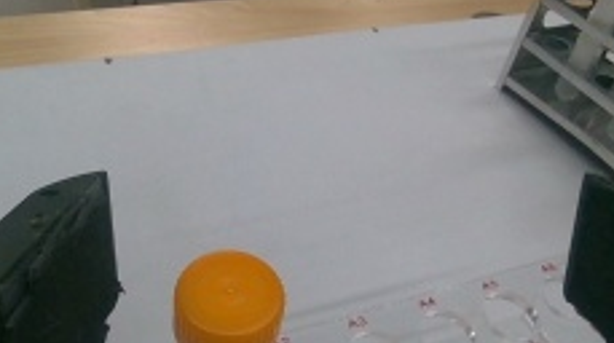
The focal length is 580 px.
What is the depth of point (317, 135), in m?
0.34
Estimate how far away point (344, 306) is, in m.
0.26
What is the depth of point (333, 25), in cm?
48.4
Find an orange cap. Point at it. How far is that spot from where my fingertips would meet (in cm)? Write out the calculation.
Where the fingertips would meet: at (333, 205), depth ~ 11.2 cm
Orange cap: at (229, 288), depth ~ 10.9 cm
Forward = object depth - fingertip depth = 10.9 - 11.2 = -0.3 cm
Right of the fingertips ~ -2.0 cm
Down from the fingertips ~ 1.5 cm
Straight-line distance = sqrt(forward**2 + right**2 + down**2) = sqrt((-0.3)**2 + (-2.0)**2 + 1.5**2) = 2.5 cm
